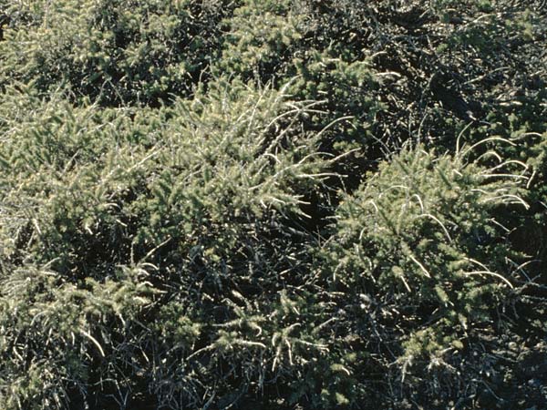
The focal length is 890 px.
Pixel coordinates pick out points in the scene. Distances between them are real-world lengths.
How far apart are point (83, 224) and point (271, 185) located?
1.12 metres

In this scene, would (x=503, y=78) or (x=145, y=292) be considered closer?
(x=145, y=292)

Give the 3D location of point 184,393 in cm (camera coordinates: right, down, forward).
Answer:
(-53, 112, 529)

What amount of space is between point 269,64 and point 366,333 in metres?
2.03

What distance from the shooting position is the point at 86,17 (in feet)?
21.9

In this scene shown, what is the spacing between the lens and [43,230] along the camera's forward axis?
512cm

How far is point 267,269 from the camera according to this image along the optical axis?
17.5 ft

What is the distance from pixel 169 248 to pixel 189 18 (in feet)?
6.86

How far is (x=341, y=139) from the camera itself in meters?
5.94

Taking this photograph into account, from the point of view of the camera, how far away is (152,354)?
17.5 ft

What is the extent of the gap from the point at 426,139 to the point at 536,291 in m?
1.42

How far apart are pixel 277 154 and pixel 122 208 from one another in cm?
100

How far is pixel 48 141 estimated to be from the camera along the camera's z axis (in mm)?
5477

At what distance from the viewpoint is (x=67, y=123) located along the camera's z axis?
5562 mm

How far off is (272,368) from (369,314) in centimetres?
67

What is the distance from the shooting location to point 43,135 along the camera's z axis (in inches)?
216

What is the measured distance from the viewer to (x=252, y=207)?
5.07 metres

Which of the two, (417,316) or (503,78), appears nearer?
(417,316)

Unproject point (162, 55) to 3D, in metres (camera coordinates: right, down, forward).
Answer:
(-0.82, -1.11, 6.54)

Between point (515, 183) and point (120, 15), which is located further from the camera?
point (120, 15)

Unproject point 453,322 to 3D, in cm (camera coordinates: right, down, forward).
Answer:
(106, 69, 520)
